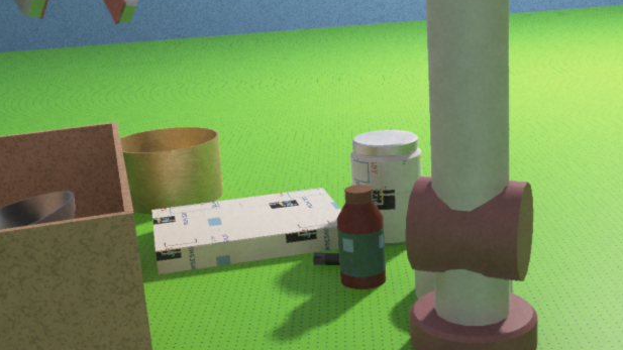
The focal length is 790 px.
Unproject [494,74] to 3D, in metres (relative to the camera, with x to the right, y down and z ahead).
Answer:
(0.146, -0.081, 0.643)

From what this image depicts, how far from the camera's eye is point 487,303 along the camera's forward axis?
0.696 m

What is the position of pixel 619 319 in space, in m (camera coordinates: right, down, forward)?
(0.293, 0.137, 0.771)

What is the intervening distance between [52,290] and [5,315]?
0.136 ft

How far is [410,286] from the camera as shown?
871 millimetres

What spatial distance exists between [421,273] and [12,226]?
429mm

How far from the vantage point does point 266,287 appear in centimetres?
89.3

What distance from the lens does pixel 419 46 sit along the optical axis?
2.791 metres

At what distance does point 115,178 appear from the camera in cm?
101.9

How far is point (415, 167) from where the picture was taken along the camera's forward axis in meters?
0.974

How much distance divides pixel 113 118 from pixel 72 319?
134.9 cm

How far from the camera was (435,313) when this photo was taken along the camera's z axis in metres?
0.729

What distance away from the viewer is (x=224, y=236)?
3.206 ft

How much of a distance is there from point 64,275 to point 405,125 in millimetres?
1085

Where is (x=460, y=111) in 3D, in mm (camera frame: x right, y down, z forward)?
(121, -52, 650)

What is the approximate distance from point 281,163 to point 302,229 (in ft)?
1.427

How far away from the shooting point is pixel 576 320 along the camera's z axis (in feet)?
2.540
